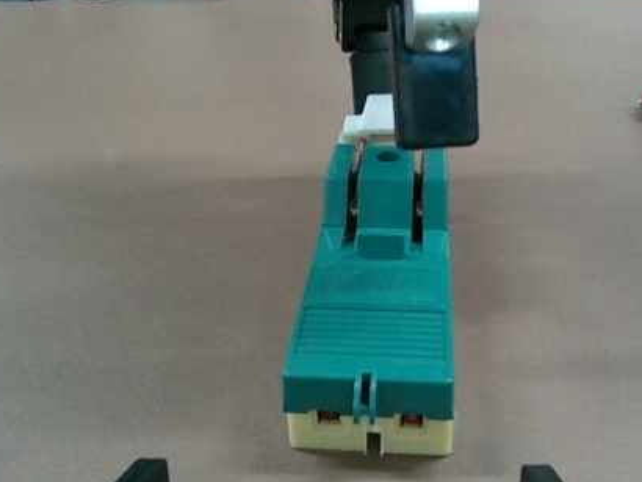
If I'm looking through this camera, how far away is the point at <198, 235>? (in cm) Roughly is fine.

27

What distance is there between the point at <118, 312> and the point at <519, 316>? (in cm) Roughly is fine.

14

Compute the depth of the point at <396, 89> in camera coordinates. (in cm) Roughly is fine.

15

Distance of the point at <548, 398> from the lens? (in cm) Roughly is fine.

17

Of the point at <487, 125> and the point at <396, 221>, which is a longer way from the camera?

point at <487, 125>

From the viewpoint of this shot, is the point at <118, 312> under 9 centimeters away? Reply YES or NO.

NO

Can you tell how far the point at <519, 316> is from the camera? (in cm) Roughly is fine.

21

